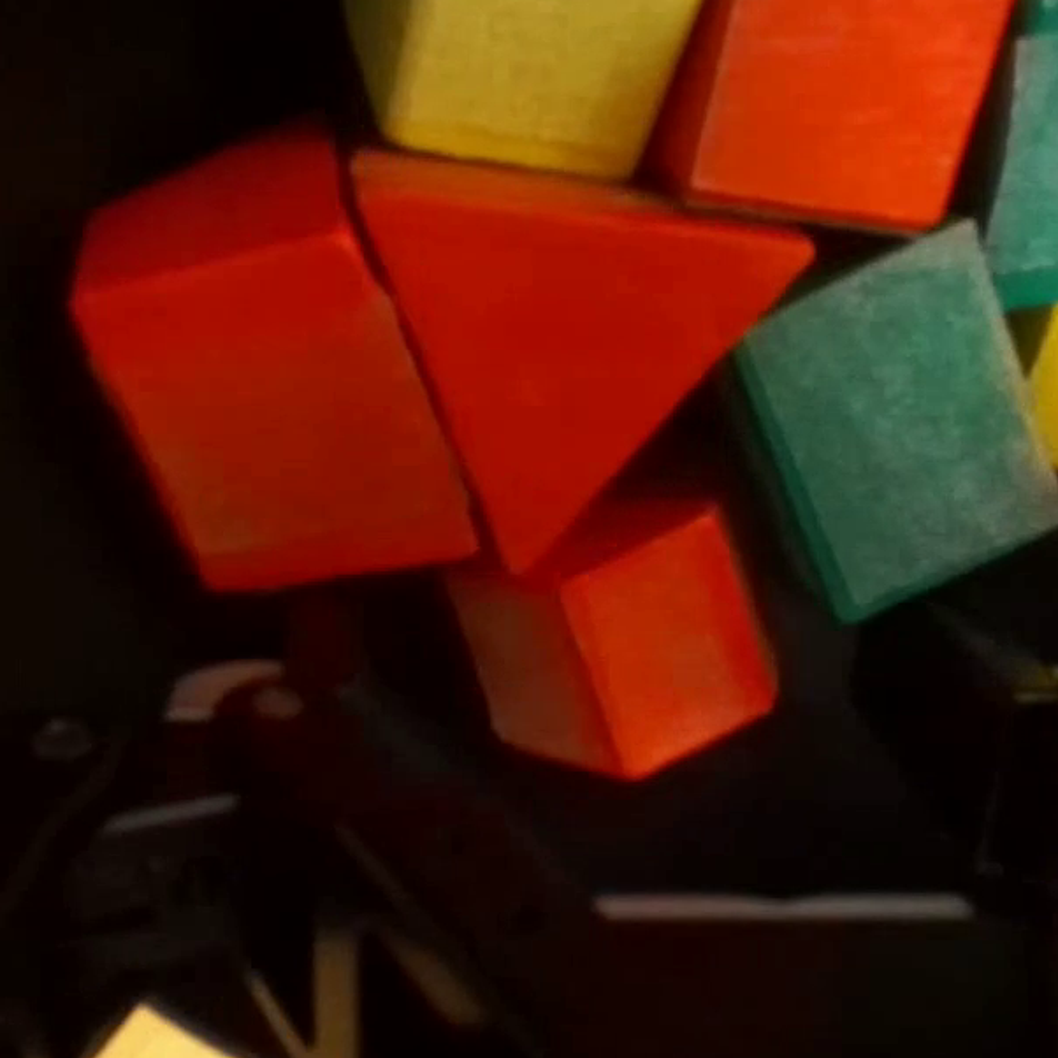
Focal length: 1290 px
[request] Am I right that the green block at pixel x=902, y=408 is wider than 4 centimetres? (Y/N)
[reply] N
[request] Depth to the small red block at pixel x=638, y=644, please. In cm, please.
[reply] The distance between the camera and the small red block at pixel x=638, y=644 comes out to 14.2 centimetres.
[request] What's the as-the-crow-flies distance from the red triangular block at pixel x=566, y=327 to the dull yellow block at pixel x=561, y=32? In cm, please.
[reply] In the real scene, the red triangular block at pixel x=566, y=327 and the dull yellow block at pixel x=561, y=32 are separated by 2.7 centimetres, point to point.
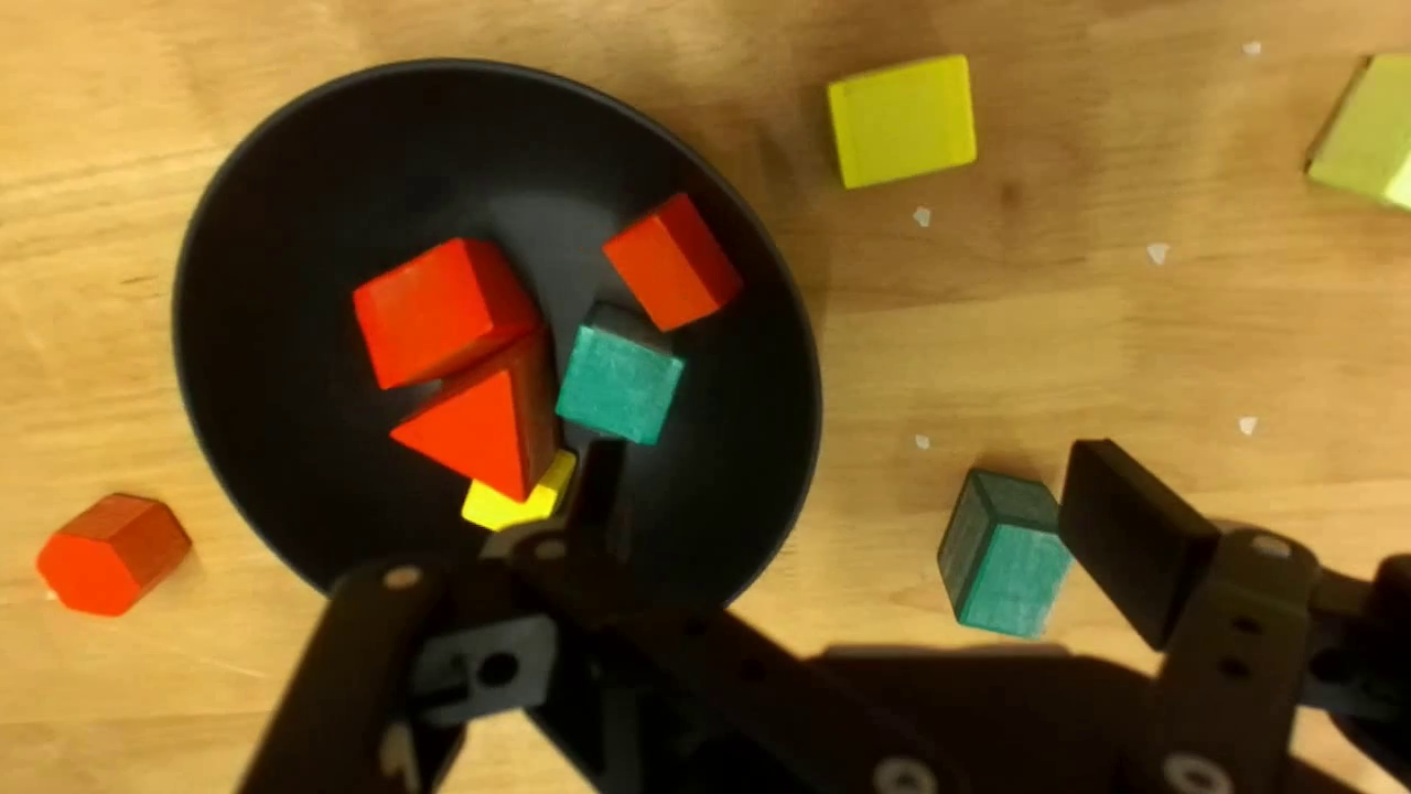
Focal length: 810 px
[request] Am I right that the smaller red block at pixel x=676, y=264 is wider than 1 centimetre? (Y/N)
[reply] Y
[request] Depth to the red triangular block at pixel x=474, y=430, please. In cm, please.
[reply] The distance between the camera and the red triangular block at pixel x=474, y=430 comes out to 24.3 centimetres.
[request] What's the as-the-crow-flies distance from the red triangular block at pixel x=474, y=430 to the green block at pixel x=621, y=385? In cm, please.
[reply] In the real scene, the red triangular block at pixel x=474, y=430 and the green block at pixel x=621, y=385 are separated by 4.6 centimetres, point to point.
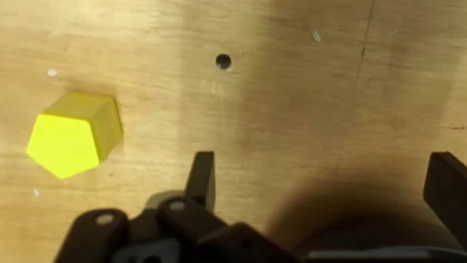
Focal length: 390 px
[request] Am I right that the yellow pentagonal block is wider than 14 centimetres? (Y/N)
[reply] N
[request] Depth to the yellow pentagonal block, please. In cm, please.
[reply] The distance between the camera and the yellow pentagonal block comes out to 20.7 centimetres.
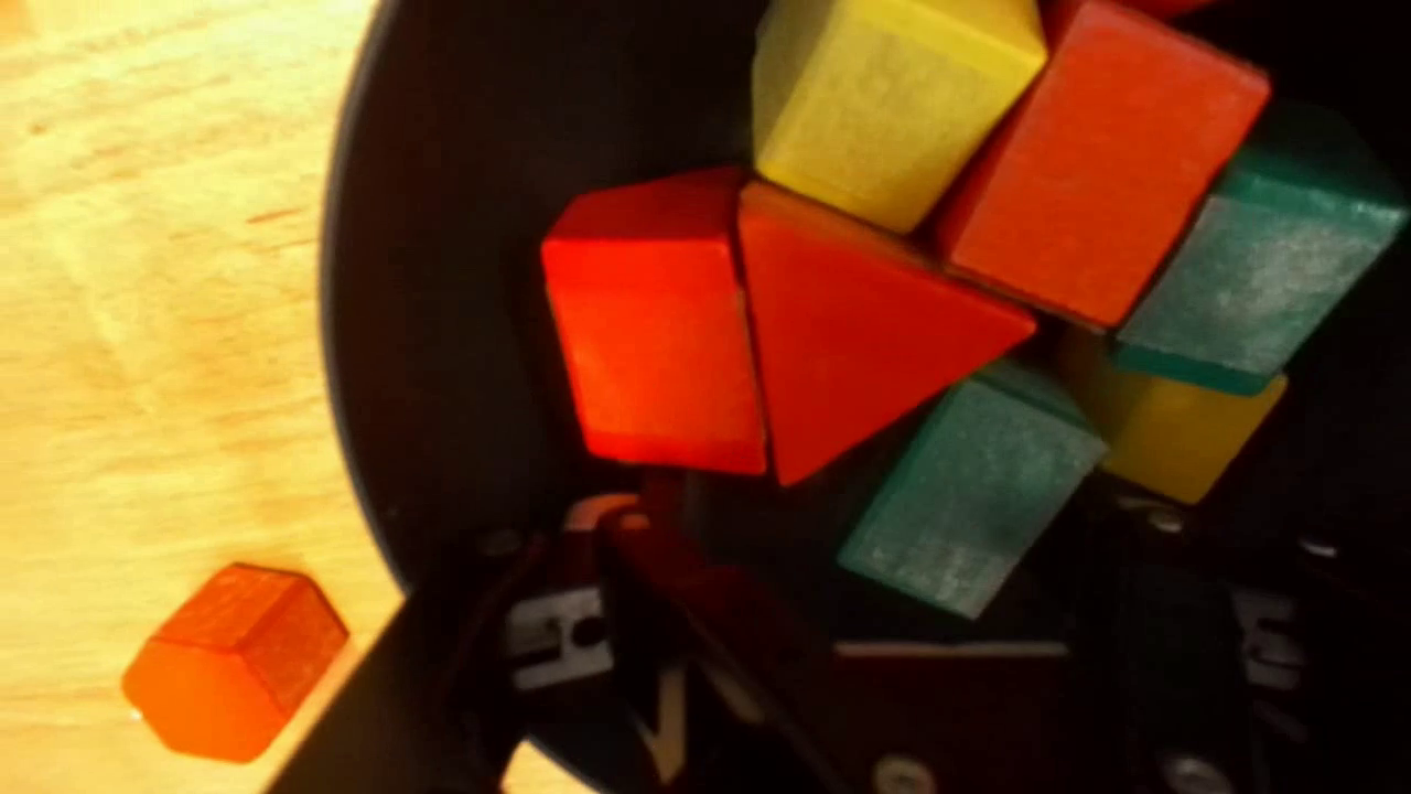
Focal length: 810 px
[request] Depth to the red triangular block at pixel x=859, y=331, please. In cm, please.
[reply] The distance between the camera and the red triangular block at pixel x=859, y=331 comes out to 11.0 centimetres.
